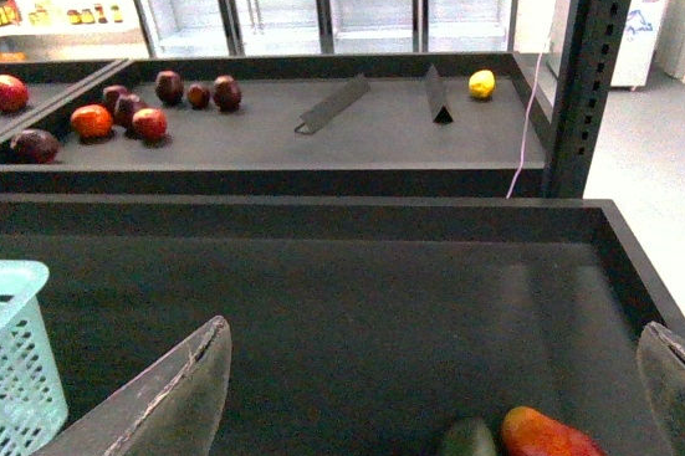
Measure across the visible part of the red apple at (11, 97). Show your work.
Actual span ≈ 9.8 cm
Edge pixels: (11, 76), (11, 112)
Span in the image = 112 - 76 = 36 px
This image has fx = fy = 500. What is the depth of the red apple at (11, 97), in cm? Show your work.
Depth = focal length × actual span / span in the image = 500 × 9.8 / 36 = 136.1 cm
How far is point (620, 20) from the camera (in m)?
0.652
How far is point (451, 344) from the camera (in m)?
0.633
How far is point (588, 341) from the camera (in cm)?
63.6
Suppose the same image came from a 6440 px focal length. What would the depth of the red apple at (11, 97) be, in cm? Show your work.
Depth = focal length × actual span / span in the image = 6440 × 9.8 / 36 = 1753.1 cm
